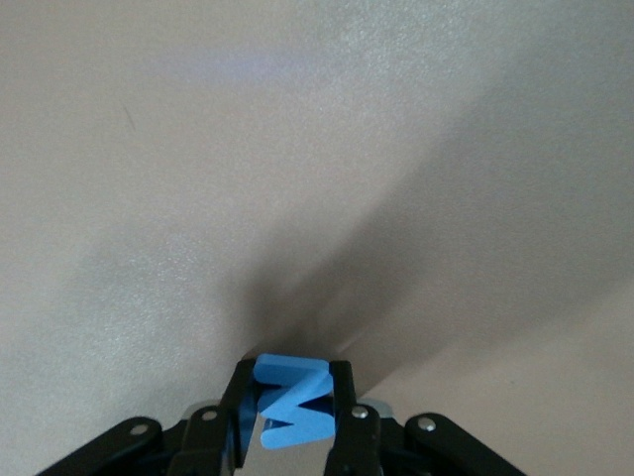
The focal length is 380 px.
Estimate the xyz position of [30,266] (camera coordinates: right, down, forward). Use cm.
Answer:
(-11.4, 1.1, 15.0)

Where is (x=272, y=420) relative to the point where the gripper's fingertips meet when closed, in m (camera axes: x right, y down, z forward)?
(-0.008, 0.014, -0.009)

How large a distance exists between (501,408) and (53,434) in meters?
0.191

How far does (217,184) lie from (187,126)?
2.3 cm

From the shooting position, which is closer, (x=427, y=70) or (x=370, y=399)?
(x=427, y=70)

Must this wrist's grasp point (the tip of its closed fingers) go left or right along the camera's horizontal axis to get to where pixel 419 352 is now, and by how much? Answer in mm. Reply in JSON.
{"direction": "right", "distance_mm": 51}

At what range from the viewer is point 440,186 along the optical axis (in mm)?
142

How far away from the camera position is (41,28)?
0.134 metres

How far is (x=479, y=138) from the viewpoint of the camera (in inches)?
5.46

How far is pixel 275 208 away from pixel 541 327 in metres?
0.115

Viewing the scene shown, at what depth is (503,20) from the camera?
131mm

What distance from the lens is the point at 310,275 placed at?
0.489ft

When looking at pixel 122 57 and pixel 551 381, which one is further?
pixel 551 381

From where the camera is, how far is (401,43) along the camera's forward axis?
0.133 m

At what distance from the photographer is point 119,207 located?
0.477ft

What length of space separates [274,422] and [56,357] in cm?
9.4

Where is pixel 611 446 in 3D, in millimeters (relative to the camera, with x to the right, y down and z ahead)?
(124, 88, 161)

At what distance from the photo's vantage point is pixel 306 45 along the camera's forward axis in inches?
5.27

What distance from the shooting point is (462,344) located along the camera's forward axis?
154mm

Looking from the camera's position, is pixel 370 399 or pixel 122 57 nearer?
pixel 122 57

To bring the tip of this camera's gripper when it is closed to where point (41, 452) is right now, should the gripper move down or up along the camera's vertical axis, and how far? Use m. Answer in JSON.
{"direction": "down", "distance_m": 0.033}

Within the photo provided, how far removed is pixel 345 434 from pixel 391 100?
10.9 cm

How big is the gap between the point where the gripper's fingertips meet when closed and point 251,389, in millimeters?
25

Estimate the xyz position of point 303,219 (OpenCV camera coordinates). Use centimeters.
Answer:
(-0.6, -0.7, 14.5)

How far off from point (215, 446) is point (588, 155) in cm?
15.6
